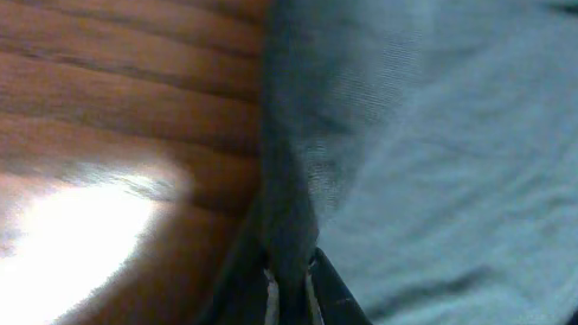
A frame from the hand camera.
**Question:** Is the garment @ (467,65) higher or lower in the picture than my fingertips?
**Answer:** higher

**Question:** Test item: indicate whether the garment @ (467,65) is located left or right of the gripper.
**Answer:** right

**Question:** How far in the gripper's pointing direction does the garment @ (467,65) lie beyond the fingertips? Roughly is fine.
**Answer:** roughly 9 cm

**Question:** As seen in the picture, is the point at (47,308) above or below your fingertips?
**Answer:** below

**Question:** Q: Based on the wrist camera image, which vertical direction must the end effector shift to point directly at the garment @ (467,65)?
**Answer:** up

